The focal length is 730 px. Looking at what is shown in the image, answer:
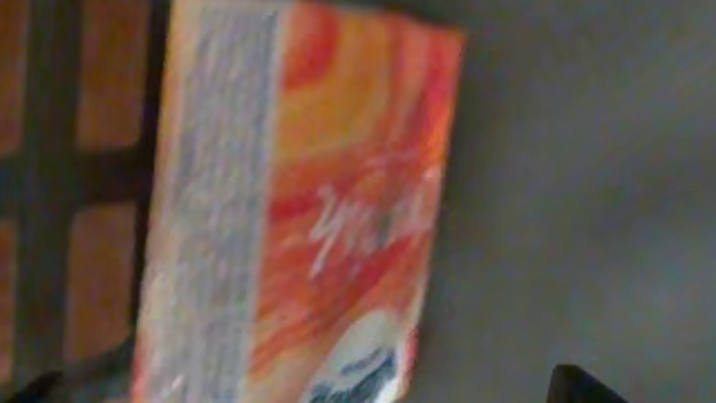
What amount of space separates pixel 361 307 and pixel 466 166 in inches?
1.32

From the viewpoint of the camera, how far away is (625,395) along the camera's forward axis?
0.132 metres

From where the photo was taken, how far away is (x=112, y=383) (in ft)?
0.447

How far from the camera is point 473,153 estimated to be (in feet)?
0.455

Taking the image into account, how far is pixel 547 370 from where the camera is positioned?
13.8 centimetres

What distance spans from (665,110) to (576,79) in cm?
1.5

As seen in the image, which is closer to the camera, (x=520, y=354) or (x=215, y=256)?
(x=215, y=256)

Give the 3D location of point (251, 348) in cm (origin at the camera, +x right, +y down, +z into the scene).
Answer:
(-1.6, 2.2, 11.0)

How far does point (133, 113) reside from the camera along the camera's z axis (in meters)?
0.128

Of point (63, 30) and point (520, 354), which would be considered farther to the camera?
point (520, 354)

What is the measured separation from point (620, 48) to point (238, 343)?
0.262ft

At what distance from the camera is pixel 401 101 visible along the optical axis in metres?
0.126

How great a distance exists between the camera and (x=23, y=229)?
0.378ft

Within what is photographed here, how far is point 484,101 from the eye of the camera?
5.36 inches

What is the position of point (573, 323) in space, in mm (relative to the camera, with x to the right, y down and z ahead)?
(38, 22, 134)

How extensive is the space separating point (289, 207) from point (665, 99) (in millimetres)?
65

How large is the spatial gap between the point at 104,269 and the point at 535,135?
8.2 centimetres

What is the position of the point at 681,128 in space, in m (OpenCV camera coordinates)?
(0.053, -0.012, 0.122)

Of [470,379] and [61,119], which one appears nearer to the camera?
[61,119]

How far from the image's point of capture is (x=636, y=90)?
0.407ft

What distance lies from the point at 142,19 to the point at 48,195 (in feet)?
0.116
